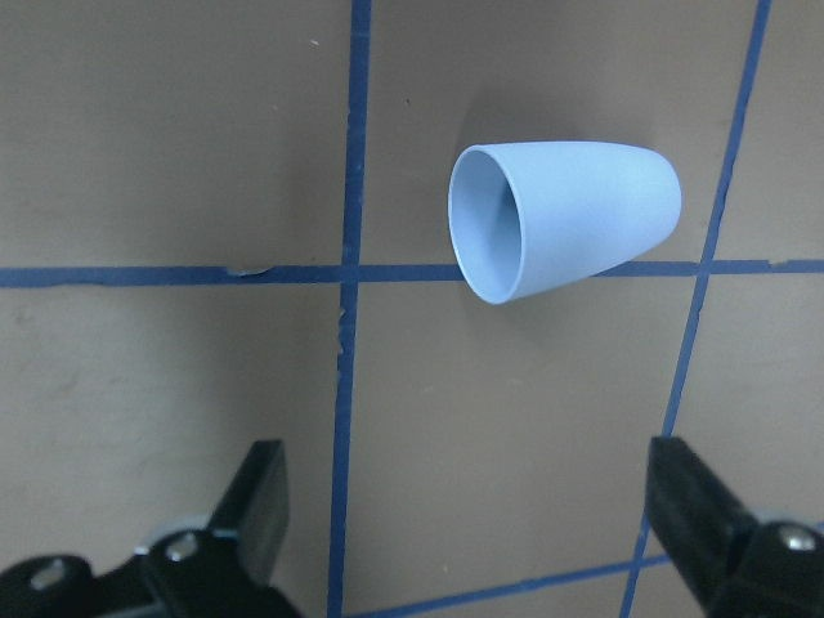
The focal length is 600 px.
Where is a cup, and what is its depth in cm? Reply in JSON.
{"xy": [545, 213], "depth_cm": 27.1}
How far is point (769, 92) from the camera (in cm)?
37.1
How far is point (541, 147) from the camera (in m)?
0.289
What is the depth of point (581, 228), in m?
0.282
